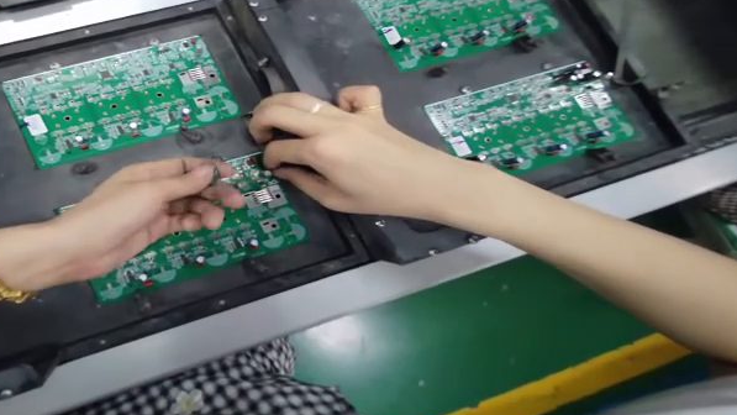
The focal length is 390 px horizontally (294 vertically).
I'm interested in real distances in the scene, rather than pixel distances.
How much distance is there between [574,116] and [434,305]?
2.910 feet

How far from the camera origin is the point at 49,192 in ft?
0.704

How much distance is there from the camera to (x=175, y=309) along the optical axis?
253mm

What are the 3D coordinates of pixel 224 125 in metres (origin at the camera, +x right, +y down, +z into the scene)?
(-0.102, -0.080, 0.272)

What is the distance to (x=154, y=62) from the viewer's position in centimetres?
24.6

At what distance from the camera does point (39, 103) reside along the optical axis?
0.677ft

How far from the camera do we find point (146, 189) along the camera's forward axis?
0.182 m

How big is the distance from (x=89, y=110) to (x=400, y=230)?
0.801 feet

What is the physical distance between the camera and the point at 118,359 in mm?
248

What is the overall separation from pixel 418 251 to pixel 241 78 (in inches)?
7.97

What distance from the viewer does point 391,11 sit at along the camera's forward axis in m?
0.340

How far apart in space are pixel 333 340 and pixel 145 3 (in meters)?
1.129

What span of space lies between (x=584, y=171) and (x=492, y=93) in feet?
0.364

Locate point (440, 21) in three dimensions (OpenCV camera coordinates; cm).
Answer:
(5.8, -21.1, 36.1)

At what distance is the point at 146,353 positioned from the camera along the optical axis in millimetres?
256

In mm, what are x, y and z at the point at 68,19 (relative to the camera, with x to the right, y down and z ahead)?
(-208, -184, 207)

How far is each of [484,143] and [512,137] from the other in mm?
25

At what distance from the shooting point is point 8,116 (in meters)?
0.198
